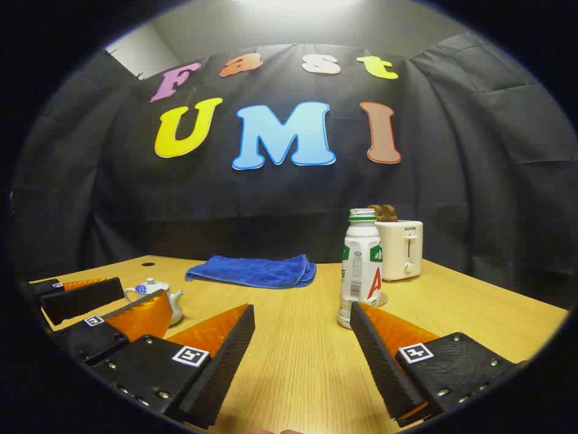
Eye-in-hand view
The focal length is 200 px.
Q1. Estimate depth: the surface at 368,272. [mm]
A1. around 219 mm

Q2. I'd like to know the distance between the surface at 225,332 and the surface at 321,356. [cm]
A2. around 15 cm

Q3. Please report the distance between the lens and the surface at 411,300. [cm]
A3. around 29 cm

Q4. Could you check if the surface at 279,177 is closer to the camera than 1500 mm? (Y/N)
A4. Y

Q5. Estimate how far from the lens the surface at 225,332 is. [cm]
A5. around 9 cm

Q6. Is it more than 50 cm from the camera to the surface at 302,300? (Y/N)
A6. N

